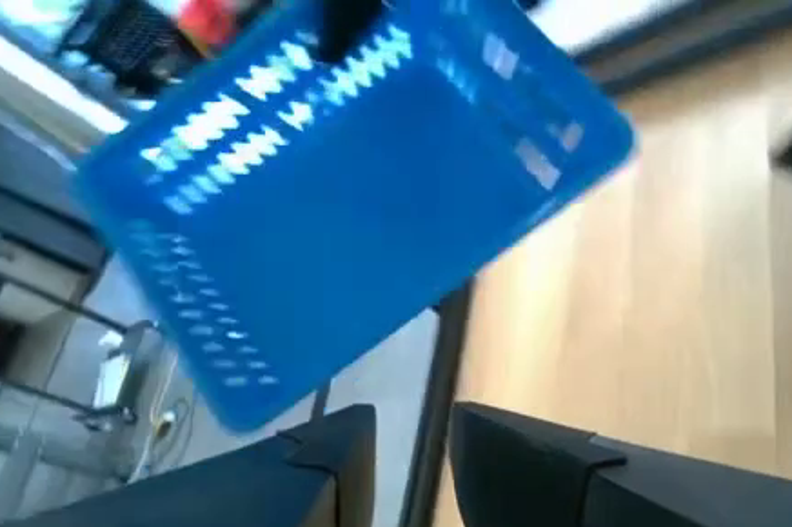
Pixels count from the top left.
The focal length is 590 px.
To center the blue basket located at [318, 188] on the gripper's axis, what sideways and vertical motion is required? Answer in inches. Left 1.2 inches, up 0.9 inches
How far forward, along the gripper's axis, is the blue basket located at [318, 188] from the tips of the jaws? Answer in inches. Approx. 7.8 inches
